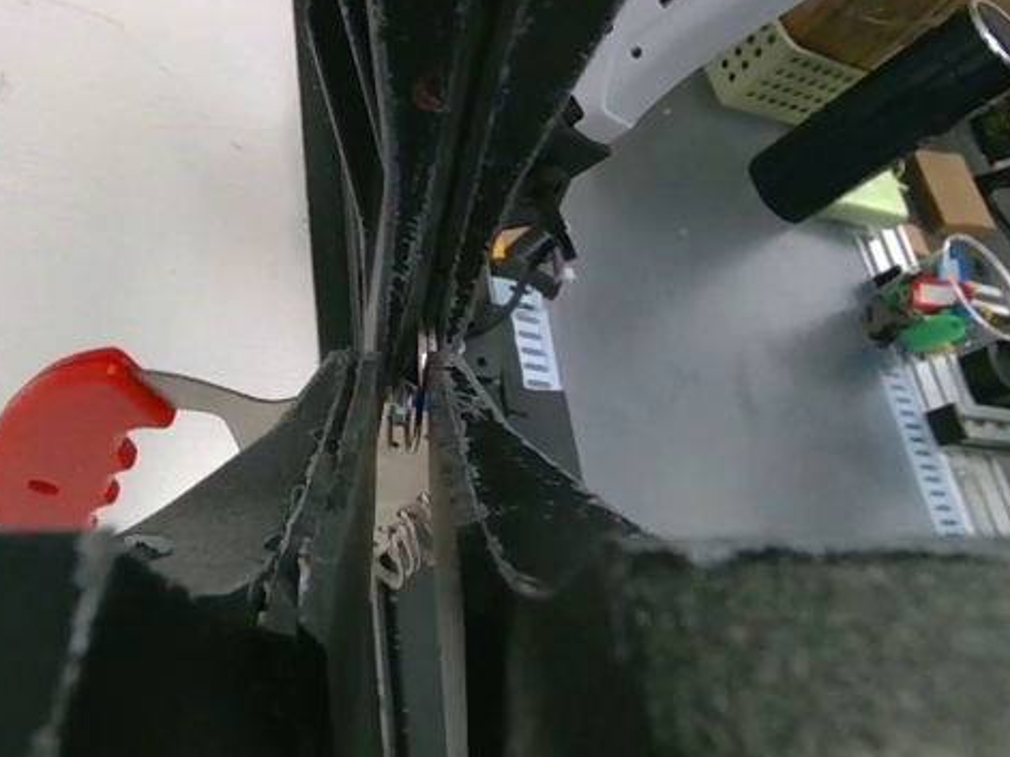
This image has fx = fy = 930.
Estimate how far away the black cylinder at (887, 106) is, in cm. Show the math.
Actual size ~ 6.3 cm
Edge pixels: (869, 76), (913, 147)
Apparent size = sqrt((913 - 869)**2 + (147 - 76)**2) = 84 px
Depth = focal length * actual size / apparent size = 930 * 6.3 / 84 = 69.8 cm
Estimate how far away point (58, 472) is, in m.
0.19
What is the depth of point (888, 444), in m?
0.71
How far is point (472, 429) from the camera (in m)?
0.10
